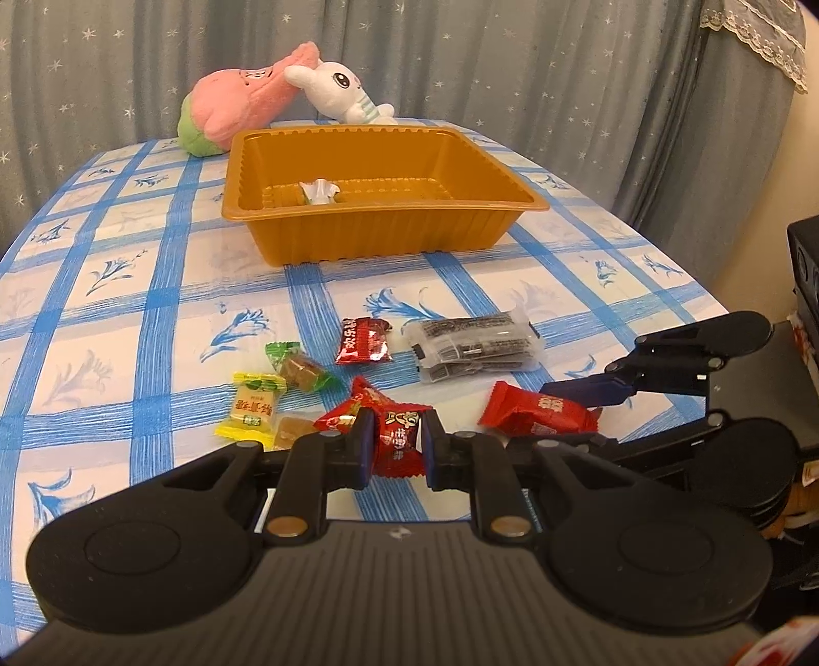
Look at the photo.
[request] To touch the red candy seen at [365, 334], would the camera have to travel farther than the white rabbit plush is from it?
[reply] no
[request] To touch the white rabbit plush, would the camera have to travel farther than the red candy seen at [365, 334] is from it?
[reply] yes
